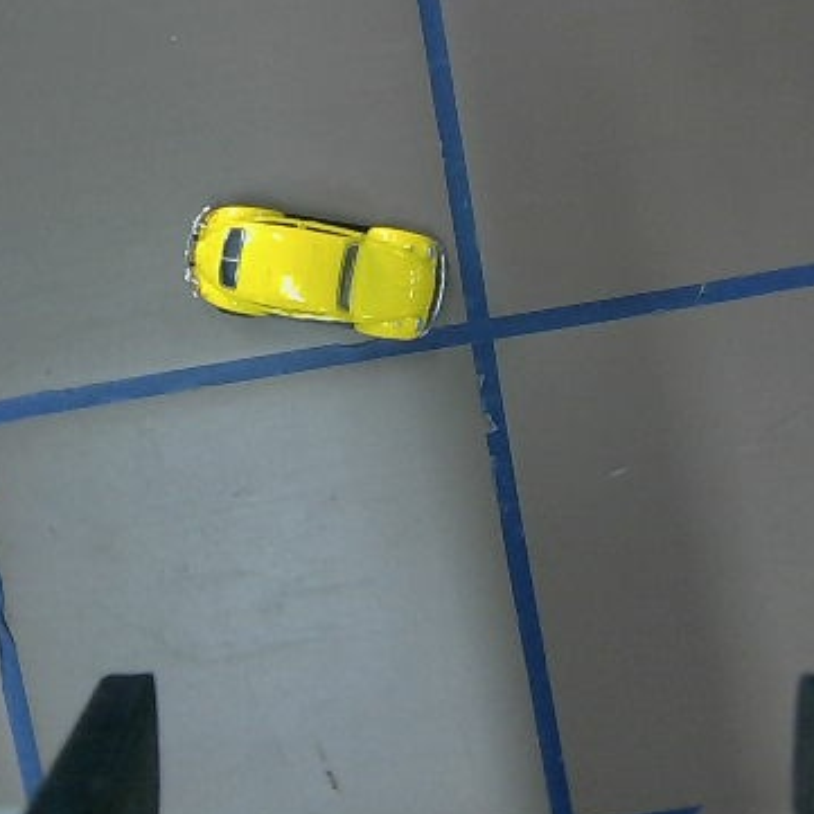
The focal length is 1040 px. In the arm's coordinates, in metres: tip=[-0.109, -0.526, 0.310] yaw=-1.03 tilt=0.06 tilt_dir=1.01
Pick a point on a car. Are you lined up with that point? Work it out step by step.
Car: pixel (316, 269)
Spot straight below the gripper: (433, 410)
Error right in the picture ≈ -0.049 m
Error up in the picture ≈ 0.066 m
Picture right, in the arm's axes = (cos(yaw), sin(yaw)) = (cos(-1.03), sin(-1.03)) = (0.515, -0.857)
Picture up, in the arm's axes = (-sin(yaw), cos(yaw)) = (0.857, 0.515)
Move = error right × picture right + error up × picture up = -0.049 × (0.515, -0.857) + 0.066 × (0.857, 0.515) = (0.031, 0.076) m
Target = tip + move = (-0.109, -0.526) + (0.031, 0.076) = (-0.078, -0.450) m
Length of the move = √(0.031² + 0.076²) = 0.082 m
Lined up (within 0.02 m)? 0.082 ≥ 0.02, so no
